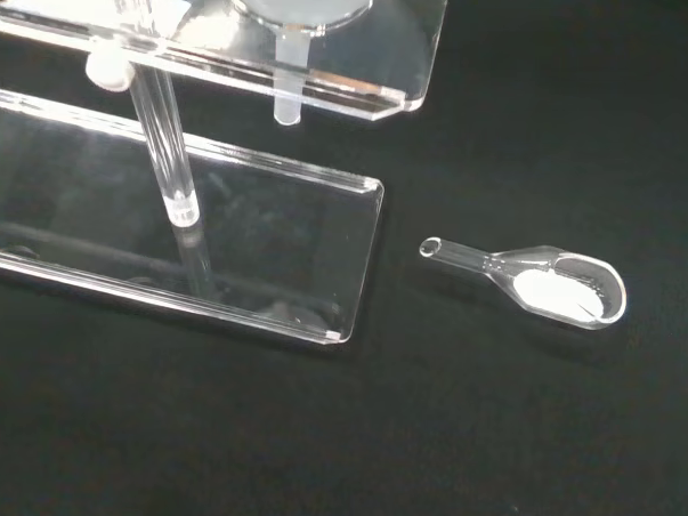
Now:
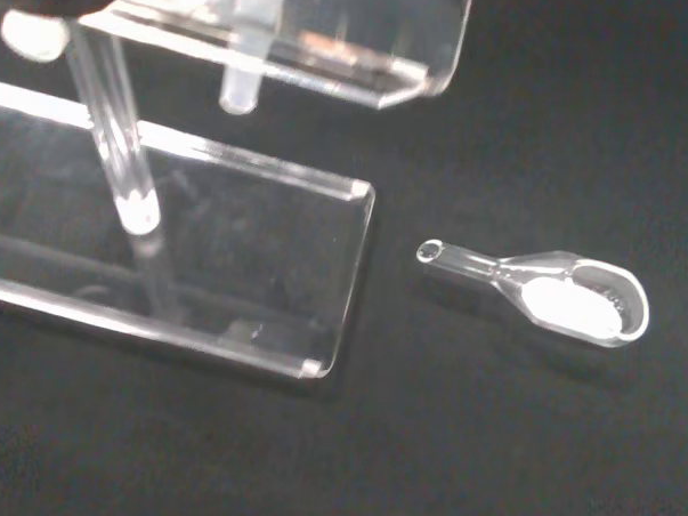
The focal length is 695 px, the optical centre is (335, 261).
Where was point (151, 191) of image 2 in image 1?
[192, 191]
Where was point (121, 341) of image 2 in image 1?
[167, 320]
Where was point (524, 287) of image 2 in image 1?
[515, 278]
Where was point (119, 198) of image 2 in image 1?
[166, 197]
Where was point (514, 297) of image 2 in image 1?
[505, 286]
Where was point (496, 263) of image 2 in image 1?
[489, 256]
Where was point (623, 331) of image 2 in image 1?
[603, 316]
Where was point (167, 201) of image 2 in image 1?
[205, 199]
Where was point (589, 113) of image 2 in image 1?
[579, 119]
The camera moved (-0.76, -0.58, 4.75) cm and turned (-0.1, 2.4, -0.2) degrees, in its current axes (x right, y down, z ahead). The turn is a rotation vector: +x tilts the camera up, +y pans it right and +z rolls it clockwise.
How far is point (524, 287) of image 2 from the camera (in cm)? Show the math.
Same point in image 1: (515, 278)
Lens distortion: small
Corrected for the turn = (515, 278) rotated by (0.1, -2.4, 0.2) degrees = (484, 277)
Shift in x = 484 − 524 = -40 px
Pixels from centre = 484 − 335 = 149 px
Depth = (focal length × move right − pixels from centre × move ahead) / shift = (695 × (-0.76) − 149 × 4.75) / (-40) = (-528.2 − 707.75) / (-40) = -1235.95 / (-40) = 30.9 cm
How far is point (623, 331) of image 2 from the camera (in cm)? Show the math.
Same point in image 1: (603, 316)
Lens distortion: small
Corrected for the turn = (603, 316) rotated by (0.1, -2.4, 0.2) degrees = (570, 315)
Shift in x = 570 − 623 = -53 px
Pixels from centre = 570 − 335 = 235 px
Depth = (focal length × move right − pixels from centre × move ahead) / shift = (695 × (-0.76) − 235 × 4.75) / (-53) = (-528.2 − 1116.25) / (-53) = -1644.45 / (-53) = 31.0 cm
